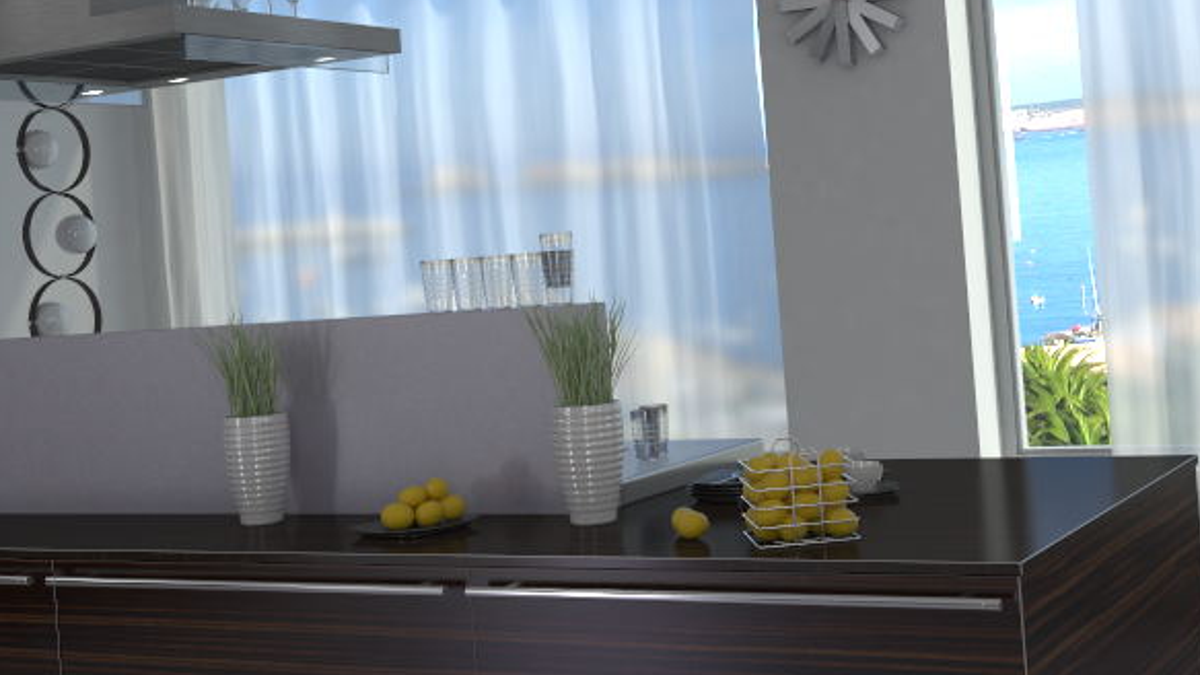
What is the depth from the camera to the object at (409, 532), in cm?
384.6
